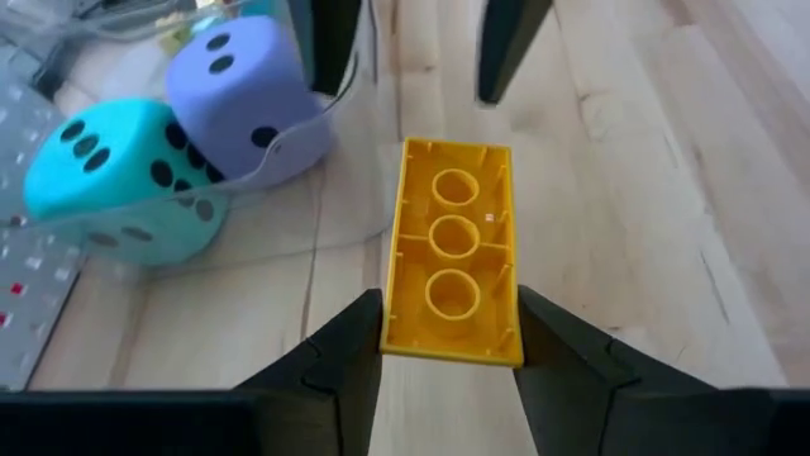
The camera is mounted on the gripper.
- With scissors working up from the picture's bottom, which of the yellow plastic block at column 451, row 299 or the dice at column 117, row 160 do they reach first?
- the yellow plastic block
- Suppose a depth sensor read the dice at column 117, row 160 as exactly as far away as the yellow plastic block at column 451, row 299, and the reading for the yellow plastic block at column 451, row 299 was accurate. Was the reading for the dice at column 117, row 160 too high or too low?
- too low
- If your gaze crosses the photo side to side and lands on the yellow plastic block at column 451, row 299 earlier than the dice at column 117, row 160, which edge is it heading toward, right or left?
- left
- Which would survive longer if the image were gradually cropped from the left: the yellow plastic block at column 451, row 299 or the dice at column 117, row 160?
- the yellow plastic block
